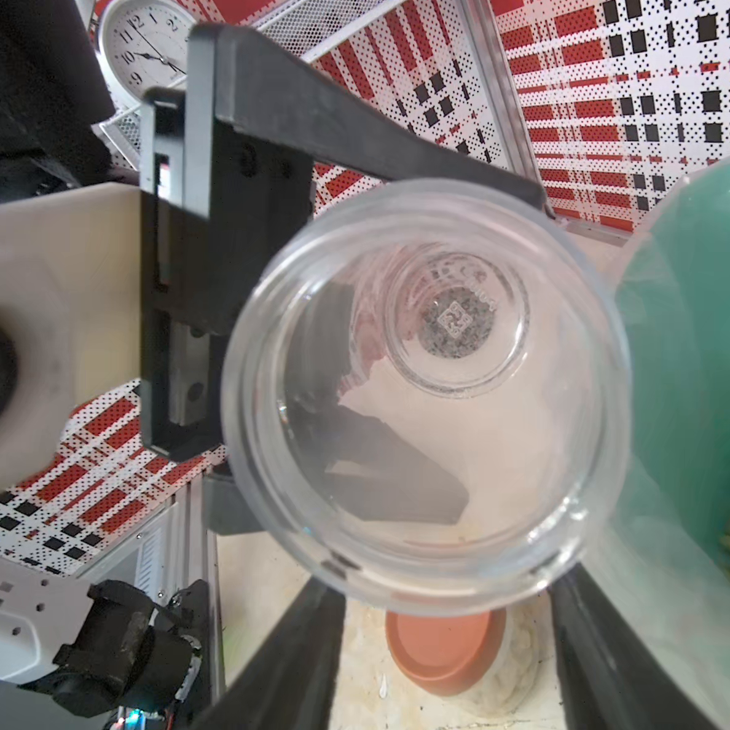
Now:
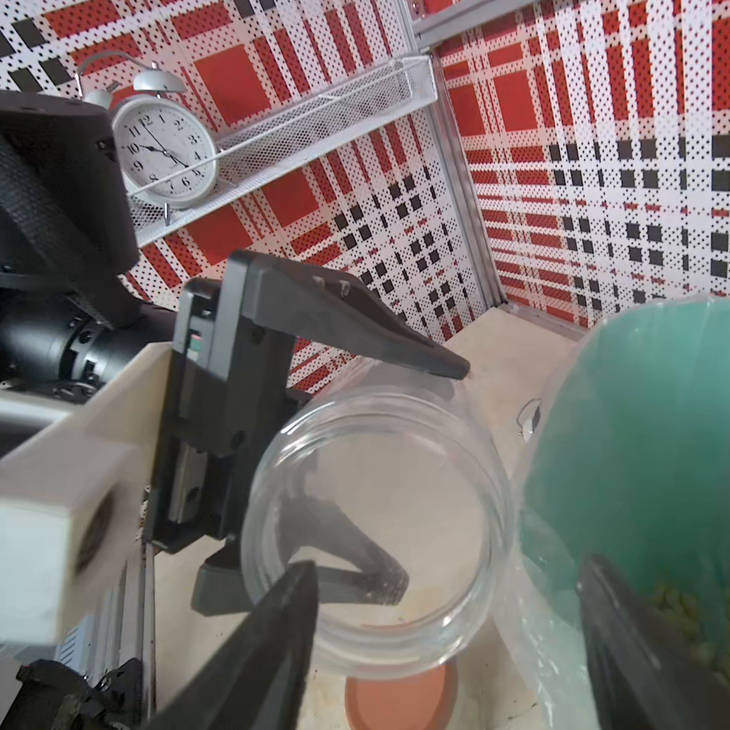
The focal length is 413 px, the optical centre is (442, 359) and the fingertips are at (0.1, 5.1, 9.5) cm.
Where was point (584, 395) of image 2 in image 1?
[659, 276]
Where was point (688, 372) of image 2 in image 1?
out of view
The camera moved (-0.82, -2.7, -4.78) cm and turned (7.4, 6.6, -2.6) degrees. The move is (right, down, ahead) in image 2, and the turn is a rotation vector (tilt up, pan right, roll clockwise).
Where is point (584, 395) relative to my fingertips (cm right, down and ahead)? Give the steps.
Match in image 1: (659, 276)
Lens distortion: small, but non-square pixels can throw off triangulation
Depth ≈ 26.1 cm
Right of the camera ≈ 9.0 cm
Down from the camera ≈ 2.1 cm
From the fingertips = (right, down, depth) - fingertips = (9.0, 2.1, 26.1) - (0.1, 5.1, 9.5) = (8.9, -3.0, 16.6) cm
Would the fingertips close on that exact spot? no
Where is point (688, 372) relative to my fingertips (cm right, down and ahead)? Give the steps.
Match in image 1: out of view, so can't triangulate
Depth ≈ 29.3 cm
Right of the camera = (x - centre x) * depth / focal length = (688 - 442) * 29.3 / 413 = 17.5 cm
Down from the camera = (y - centre y) * depth / focal length = (372 - 359) * 29.3 / 413 = 0.9 cm
From the fingertips = (right, down, depth) - fingertips = (17.5, 0.9, 29.3) - (0.1, 5.1, 9.5) = (17.4, -4.2, 19.8) cm
Would the fingertips close on that exact spot? no
